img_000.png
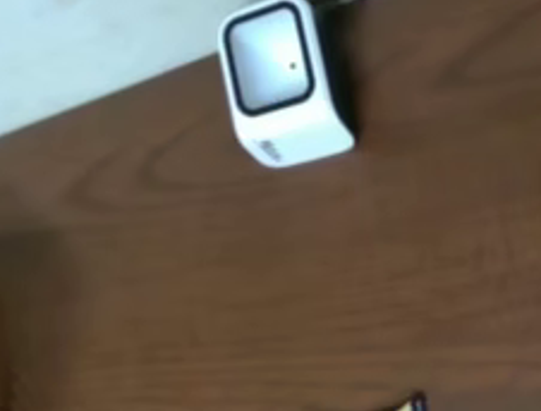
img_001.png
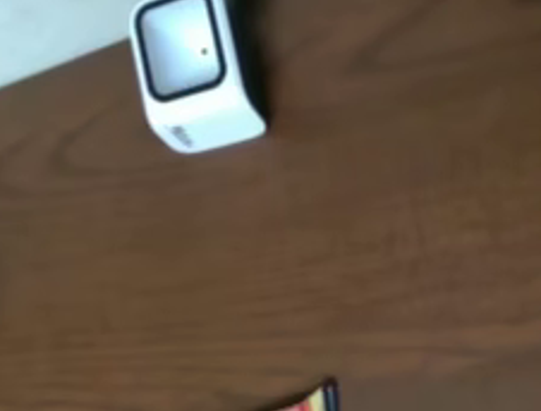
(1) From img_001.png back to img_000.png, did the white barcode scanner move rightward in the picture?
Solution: Yes
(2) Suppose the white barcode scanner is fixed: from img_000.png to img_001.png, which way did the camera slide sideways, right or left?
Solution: Right
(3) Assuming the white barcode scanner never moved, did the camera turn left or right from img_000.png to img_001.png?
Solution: Right
